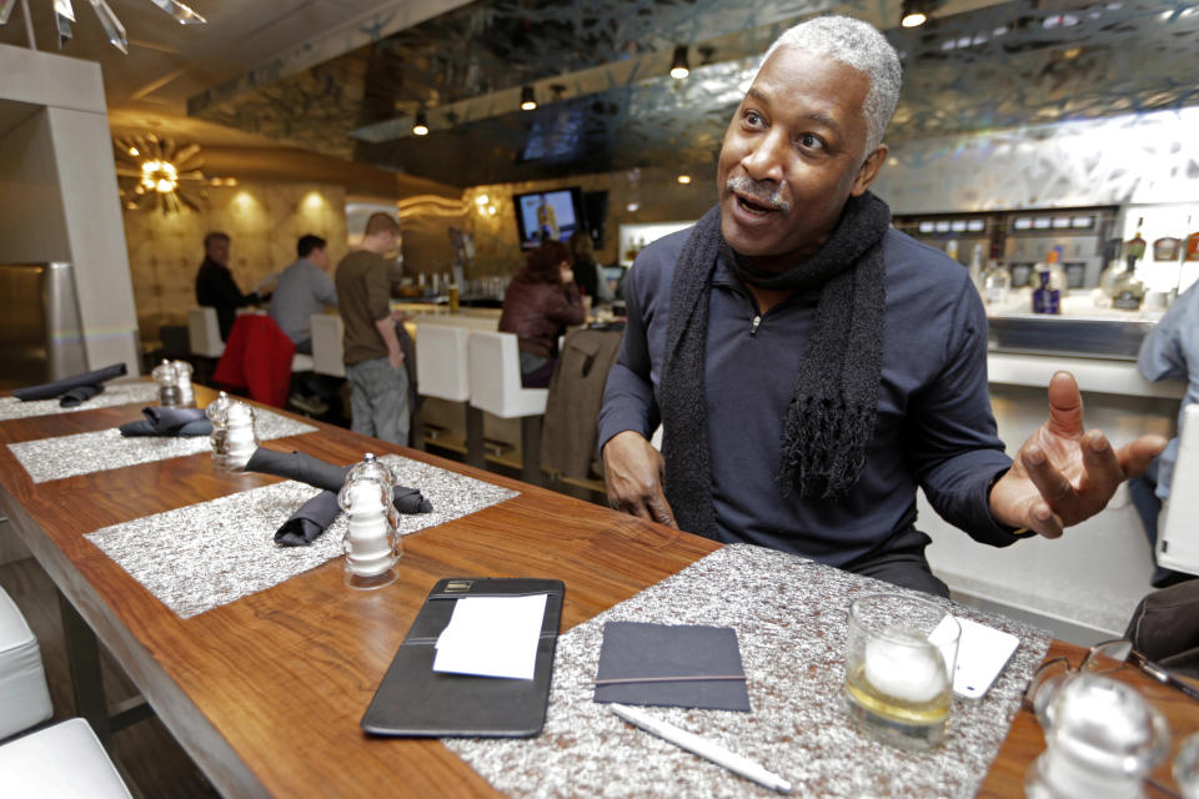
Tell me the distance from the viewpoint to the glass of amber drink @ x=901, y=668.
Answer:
0.43 m
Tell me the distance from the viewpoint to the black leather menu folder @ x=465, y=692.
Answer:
0.47 m
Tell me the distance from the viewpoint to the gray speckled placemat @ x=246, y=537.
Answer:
0.69 m
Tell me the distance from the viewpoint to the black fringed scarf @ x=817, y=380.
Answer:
0.77 m
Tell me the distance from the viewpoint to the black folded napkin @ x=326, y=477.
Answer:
0.76 m
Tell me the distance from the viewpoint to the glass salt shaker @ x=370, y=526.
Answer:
0.60 m
